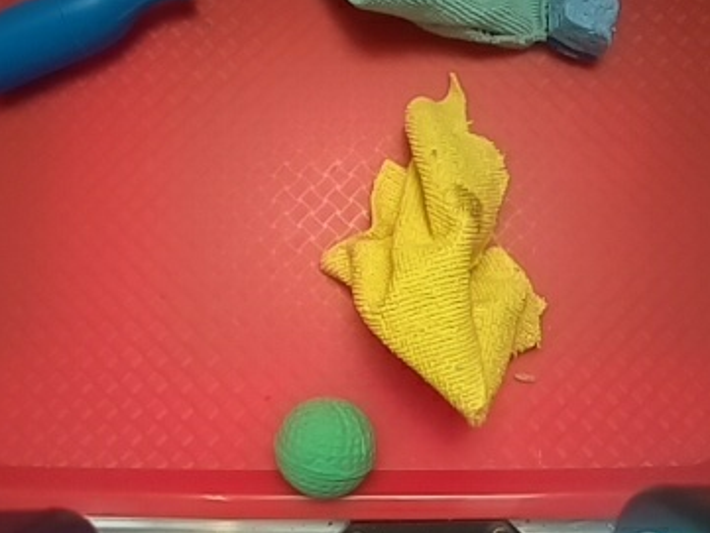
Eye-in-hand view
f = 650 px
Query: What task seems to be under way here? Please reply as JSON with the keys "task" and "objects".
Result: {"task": "possibly picking up or sorting items on a red surface", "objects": ["yellow cloth", "green ball", "blue object", "pale green ribbed item with a blue end"]}
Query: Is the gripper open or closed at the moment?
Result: It looks open, with dark tips set wide apart at the bottom corners.
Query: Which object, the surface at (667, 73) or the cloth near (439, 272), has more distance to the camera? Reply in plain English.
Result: The more distant is the surface at (667, 73).
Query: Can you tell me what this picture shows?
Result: A crumpled yellow cloth and a textured green ball lie on a red surface, with a blue object and a pale green ribbed item with a blue end partly in view at the top.
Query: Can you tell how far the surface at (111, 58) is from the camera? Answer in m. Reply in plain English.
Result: Approximately 0.297 meters.
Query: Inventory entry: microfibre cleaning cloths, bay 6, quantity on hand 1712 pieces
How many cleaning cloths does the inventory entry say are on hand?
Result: 1712 pieces
